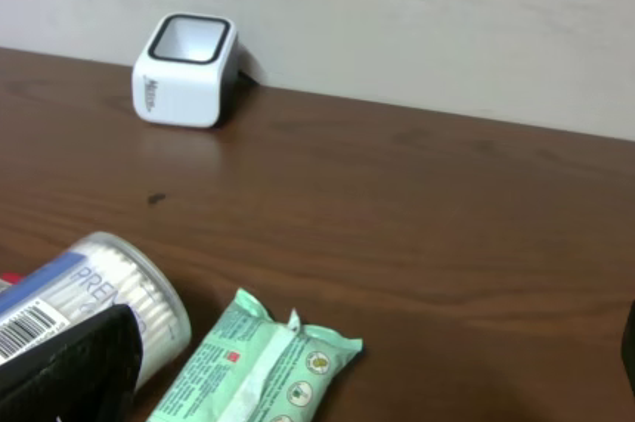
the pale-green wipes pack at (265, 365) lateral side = left
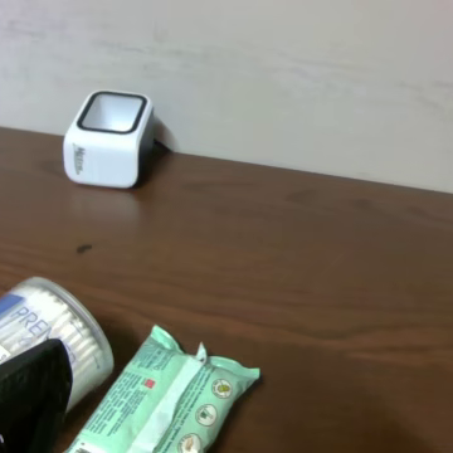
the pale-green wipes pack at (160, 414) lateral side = left
